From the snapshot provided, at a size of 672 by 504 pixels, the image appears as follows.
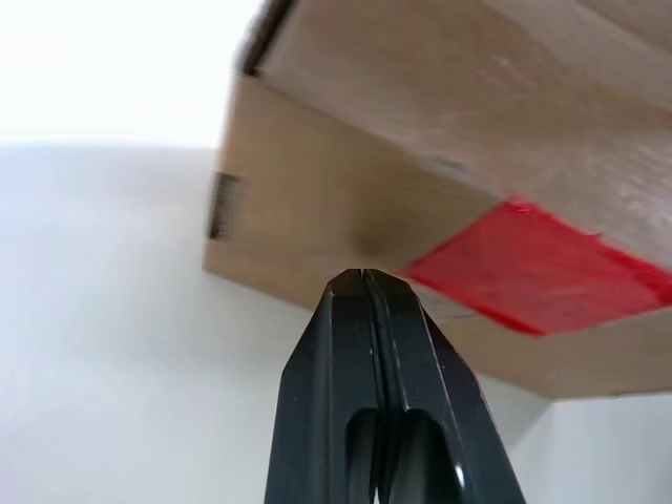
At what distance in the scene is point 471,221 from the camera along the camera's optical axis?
2.86 inches

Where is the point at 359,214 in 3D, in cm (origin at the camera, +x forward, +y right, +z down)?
(7.8, 0.4, -0.7)

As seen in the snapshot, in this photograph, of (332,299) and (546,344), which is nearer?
(332,299)

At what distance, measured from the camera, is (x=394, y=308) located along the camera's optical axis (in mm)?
71

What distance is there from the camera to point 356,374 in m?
0.060

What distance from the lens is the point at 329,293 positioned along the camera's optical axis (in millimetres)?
74

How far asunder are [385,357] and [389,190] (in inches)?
1.09

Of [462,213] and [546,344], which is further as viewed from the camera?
[546,344]

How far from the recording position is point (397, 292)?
0.247ft

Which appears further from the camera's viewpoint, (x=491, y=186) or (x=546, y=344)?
(x=546, y=344)

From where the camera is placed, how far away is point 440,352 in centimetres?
6.6

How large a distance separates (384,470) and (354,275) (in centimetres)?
3.5

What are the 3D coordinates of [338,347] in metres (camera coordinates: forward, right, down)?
(0.064, 0.000, 0.014)

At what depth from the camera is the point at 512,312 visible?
0.324 ft

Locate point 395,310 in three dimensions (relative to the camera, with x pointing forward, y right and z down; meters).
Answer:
(0.071, 0.010, 0.010)

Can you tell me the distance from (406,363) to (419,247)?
0.096 feet

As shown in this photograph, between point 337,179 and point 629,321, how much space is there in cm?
7.2

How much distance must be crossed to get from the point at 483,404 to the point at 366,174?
1.56 inches

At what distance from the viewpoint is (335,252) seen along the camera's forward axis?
0.305 feet

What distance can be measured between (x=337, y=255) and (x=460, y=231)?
0.029 meters

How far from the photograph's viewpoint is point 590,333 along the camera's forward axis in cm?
9.8
